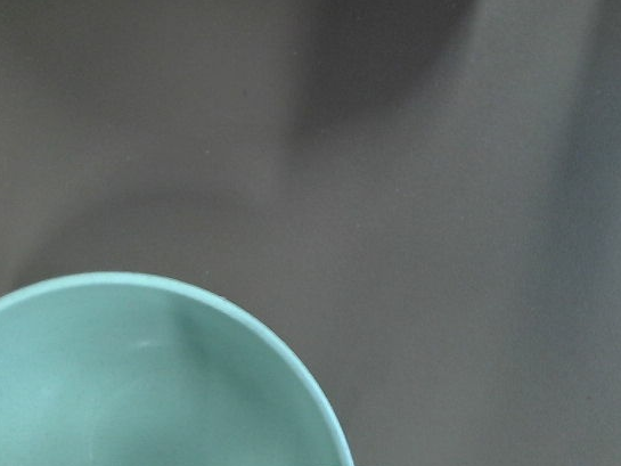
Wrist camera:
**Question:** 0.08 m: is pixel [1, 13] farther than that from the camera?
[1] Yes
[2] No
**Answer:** [1] Yes

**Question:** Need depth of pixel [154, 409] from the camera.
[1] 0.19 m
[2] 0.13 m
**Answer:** [1] 0.19 m

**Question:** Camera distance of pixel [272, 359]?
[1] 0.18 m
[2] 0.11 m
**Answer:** [1] 0.18 m

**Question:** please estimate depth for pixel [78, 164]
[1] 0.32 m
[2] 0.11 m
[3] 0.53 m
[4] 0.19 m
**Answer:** [4] 0.19 m

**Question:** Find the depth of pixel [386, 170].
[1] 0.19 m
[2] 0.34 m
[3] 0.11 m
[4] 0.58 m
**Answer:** [1] 0.19 m

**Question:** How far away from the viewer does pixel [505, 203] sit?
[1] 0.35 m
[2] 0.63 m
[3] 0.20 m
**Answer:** [3] 0.20 m

